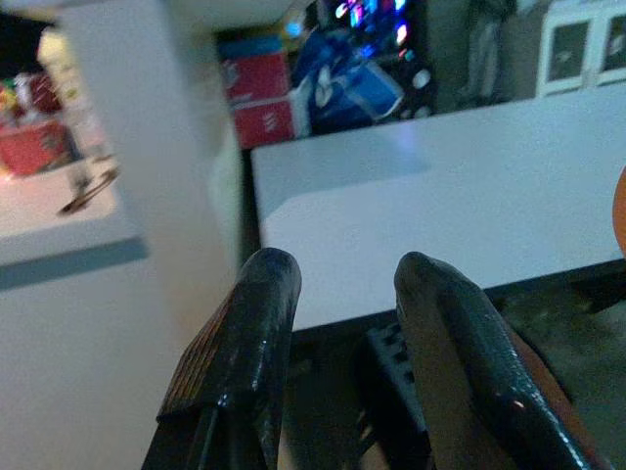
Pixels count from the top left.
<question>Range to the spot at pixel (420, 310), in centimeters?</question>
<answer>Maybe 8.6 centimeters.</answer>
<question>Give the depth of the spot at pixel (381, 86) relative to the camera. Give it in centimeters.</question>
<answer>I'd estimate 104.5 centimeters.</answer>
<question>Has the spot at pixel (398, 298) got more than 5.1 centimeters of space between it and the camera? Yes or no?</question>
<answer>yes</answer>
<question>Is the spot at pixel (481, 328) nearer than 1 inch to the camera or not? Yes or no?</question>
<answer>no</answer>
